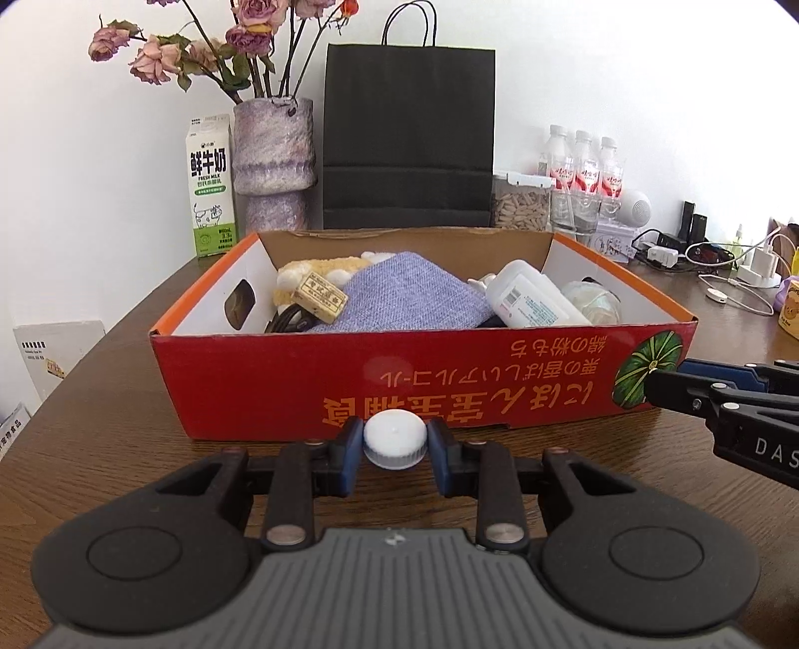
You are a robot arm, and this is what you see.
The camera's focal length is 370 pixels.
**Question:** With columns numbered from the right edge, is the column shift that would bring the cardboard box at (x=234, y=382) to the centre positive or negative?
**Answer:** Negative

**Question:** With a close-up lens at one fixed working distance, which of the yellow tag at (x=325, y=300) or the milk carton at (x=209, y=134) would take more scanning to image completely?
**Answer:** The milk carton

